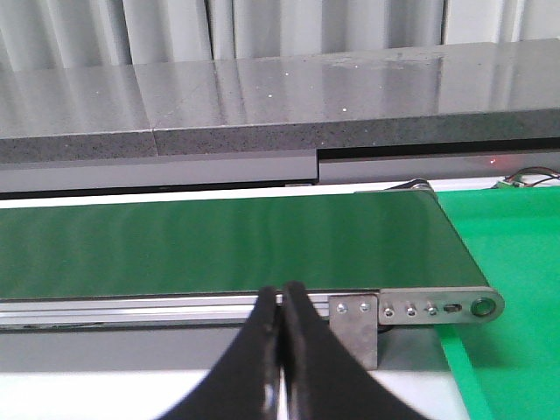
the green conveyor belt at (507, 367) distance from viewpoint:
30.6 centimeters
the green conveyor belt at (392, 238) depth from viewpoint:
34.6 centimeters
